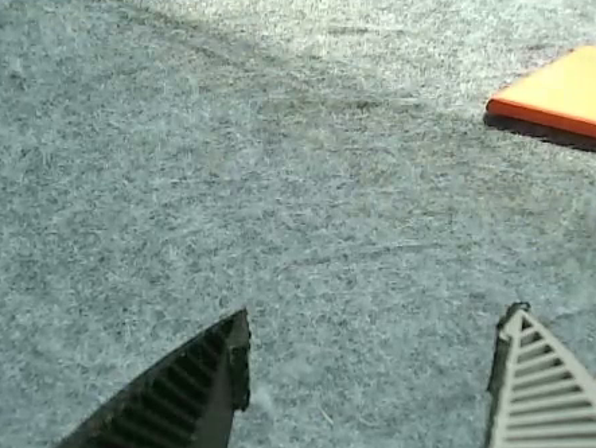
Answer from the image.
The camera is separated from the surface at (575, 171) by 186 mm.
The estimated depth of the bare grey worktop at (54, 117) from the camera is 191 mm.
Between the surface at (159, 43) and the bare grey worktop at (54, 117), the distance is 41 mm.
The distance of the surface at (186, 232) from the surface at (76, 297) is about 37 mm.
